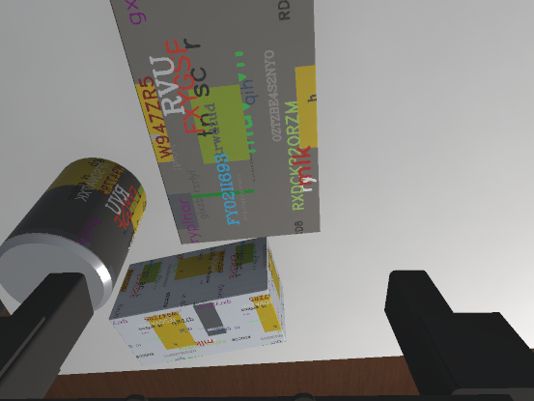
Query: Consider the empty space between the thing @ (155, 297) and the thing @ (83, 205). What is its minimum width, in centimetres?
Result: 4.4
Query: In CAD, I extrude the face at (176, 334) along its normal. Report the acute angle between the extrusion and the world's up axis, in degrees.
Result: 0
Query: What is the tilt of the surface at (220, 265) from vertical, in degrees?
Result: 0
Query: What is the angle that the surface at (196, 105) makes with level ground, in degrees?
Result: 0
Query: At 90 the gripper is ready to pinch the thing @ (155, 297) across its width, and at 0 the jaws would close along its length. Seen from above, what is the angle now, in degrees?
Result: 14
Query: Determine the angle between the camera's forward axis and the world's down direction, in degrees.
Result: 33
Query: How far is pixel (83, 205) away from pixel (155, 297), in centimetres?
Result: 11.0
